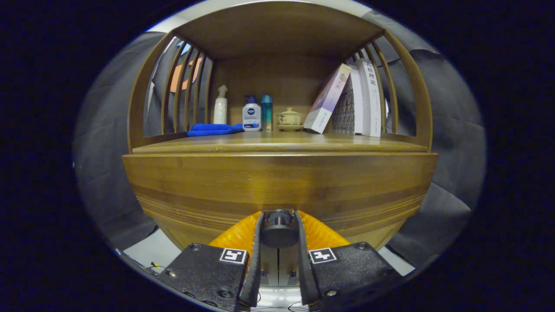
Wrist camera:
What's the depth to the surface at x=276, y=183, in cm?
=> around 14cm
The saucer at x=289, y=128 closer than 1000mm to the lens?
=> yes
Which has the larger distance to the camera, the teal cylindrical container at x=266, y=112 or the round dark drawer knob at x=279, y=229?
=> the teal cylindrical container
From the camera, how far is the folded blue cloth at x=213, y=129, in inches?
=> around 13in
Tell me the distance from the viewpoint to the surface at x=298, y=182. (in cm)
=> around 14cm
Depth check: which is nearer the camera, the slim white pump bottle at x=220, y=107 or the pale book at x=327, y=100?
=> the pale book
